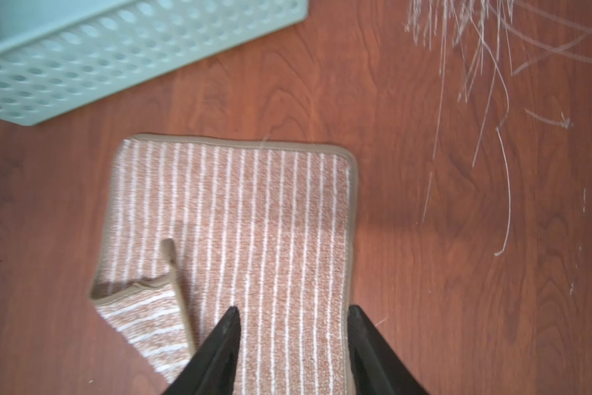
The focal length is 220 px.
**How far does the mint-green basket located at [73, 51] sit to either side of the jaws?**
Left: 18 cm.

**Does the TCP fall short of the mint-green basket located at [73, 51] after 30 cm along its heading? (Y/N)**
N.

